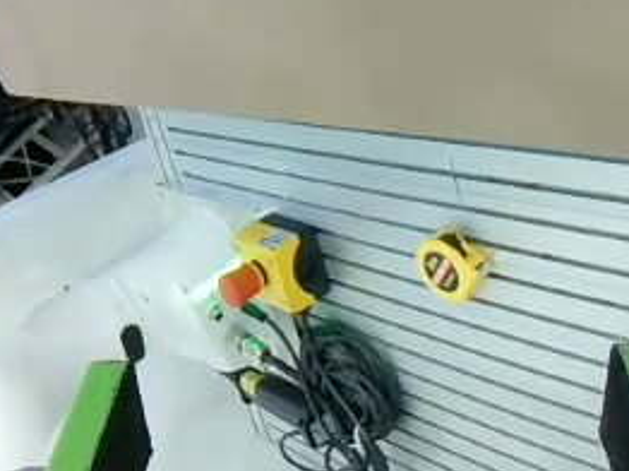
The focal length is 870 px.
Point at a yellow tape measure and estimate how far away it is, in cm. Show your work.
Location: (452, 267)
Endpoints: (420, 246), (478, 285)
Apparent size = sqrt((478 - 420)**2 + (285 - 246)**2) = 70 px
True size ~ 6.0 cm
Distance = focal length * true size / apparent size = 870 * 6.0 / 70 = 74.6 cm
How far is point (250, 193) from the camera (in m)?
0.95
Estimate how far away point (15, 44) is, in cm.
91.4
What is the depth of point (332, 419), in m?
0.95
